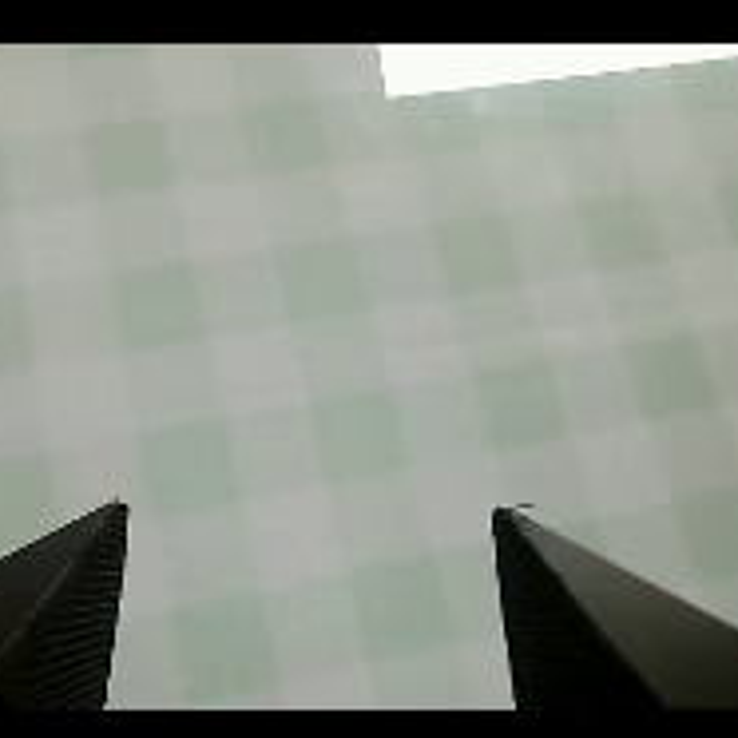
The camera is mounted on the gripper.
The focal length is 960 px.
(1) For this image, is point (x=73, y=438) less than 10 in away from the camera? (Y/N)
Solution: N
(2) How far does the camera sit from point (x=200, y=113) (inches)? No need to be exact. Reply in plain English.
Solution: I'd estimate 18 in.
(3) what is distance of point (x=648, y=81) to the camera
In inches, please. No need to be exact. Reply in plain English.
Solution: Somewhere near 20 in.
